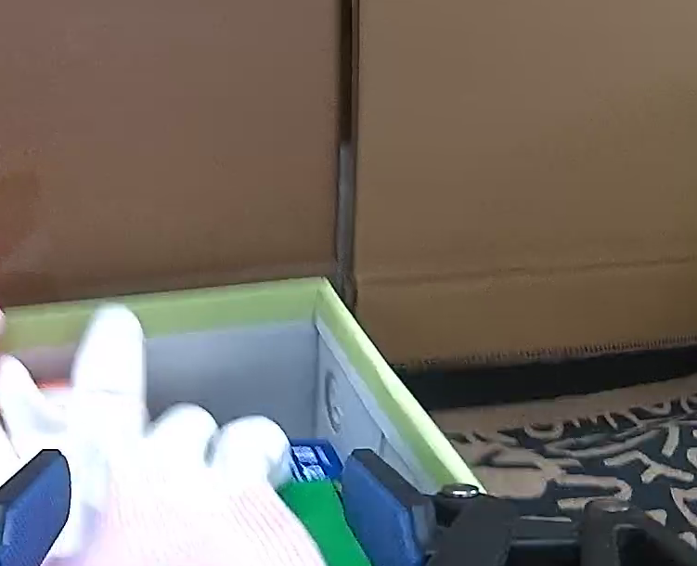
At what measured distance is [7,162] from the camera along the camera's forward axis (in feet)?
0.891

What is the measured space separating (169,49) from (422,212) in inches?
5.98

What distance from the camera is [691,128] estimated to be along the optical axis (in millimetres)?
406

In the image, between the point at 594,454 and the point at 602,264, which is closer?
the point at 594,454

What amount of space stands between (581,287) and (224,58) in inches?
10.08

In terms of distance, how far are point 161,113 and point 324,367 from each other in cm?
13.5

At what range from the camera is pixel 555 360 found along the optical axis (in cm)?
41.6

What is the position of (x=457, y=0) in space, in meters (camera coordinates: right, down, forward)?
(0.058, -0.139, 0.322)

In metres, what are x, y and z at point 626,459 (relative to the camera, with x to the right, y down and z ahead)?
(0.151, 0.091, 0.341)

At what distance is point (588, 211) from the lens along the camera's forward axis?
397 mm

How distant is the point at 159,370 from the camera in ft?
0.974

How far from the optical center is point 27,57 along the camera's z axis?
0.259 m

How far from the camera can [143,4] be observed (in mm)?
270

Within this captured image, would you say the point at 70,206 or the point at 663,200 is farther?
the point at 663,200

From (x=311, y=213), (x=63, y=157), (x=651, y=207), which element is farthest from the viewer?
(x=651, y=207)

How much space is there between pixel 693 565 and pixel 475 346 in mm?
331

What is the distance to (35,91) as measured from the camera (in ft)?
0.872

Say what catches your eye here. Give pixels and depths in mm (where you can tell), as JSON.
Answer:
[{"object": "small blue box", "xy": [316, 460]}, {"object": "patterned floor mat", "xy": [678, 483], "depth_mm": 319}]
